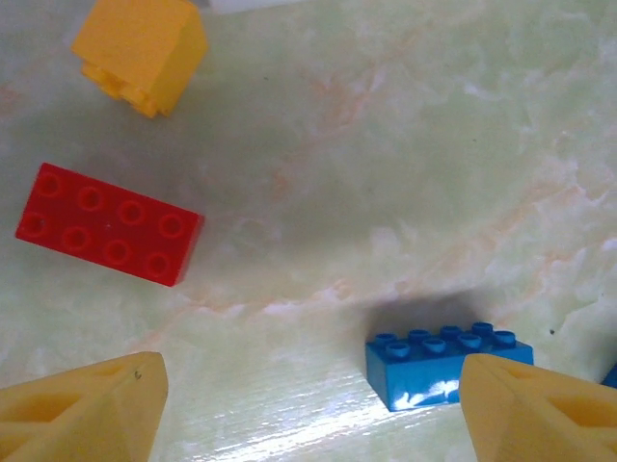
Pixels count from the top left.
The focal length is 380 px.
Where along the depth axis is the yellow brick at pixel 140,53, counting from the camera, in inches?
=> 5.5 inches.
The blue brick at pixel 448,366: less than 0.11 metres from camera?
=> No.
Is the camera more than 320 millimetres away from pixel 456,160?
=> No.
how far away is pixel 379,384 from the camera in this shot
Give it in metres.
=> 0.162 metres.
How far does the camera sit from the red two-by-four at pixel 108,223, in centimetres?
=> 14.7 centimetres.
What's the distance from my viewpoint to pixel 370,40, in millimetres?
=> 183 millimetres.
